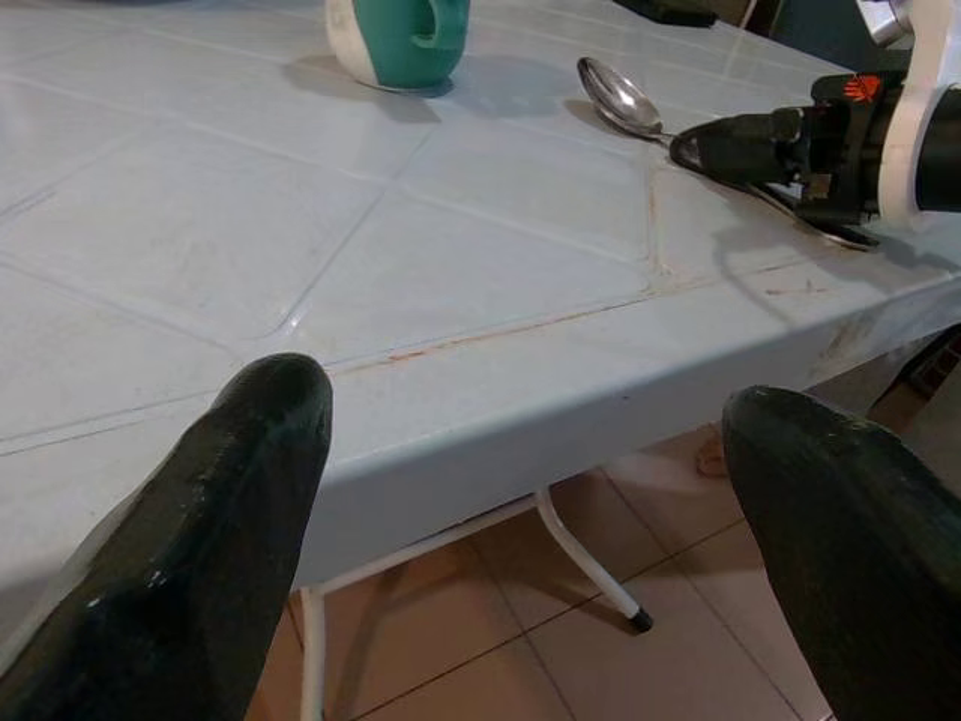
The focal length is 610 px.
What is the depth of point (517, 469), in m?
0.176
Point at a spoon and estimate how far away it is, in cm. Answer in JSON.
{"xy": [622, 105], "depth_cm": 33.4}
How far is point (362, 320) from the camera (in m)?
0.183
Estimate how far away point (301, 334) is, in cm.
17.5
